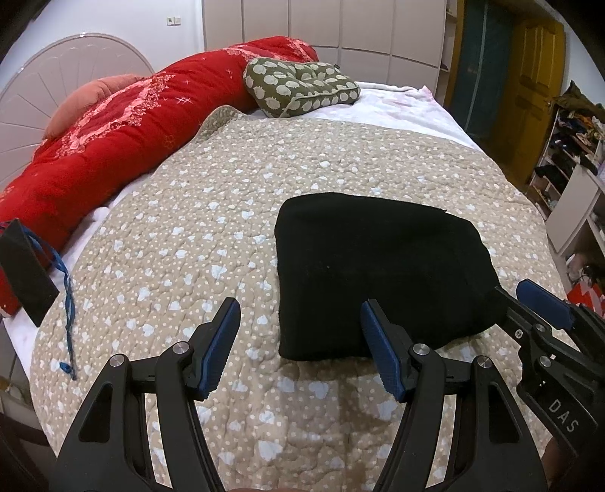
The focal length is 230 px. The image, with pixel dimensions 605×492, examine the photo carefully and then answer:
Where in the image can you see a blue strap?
(69, 302)

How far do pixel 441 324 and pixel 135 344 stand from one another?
0.271 m

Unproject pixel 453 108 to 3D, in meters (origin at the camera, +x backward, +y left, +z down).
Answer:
(-2.032, -1.900, -1.725)

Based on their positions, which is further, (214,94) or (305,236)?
(214,94)

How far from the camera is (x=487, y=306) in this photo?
0.145m

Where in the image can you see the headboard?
(45, 94)

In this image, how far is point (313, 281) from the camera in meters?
0.158

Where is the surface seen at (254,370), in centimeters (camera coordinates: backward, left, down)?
(-16.7, 3.6, 9.8)

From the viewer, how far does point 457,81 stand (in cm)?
171.9

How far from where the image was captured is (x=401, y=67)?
1.351 meters

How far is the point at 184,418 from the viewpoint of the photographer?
4.3 centimetres

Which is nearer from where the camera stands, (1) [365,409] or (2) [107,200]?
(1) [365,409]

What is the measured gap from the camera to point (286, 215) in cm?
20.9

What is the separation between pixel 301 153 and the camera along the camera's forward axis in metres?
0.389

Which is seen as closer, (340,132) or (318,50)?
(340,132)

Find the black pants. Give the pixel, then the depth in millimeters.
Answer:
(378,265), 170 millimeters

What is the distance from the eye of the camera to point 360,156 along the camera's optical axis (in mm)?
386

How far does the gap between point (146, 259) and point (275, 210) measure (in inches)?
6.93

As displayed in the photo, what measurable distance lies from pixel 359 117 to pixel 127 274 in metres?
0.654

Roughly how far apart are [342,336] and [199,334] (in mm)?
88

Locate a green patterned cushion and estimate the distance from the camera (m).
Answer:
[298,85], 0.521 m

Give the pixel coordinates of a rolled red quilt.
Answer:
(95,151)

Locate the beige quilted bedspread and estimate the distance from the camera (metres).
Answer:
[188, 227], 0.277 metres
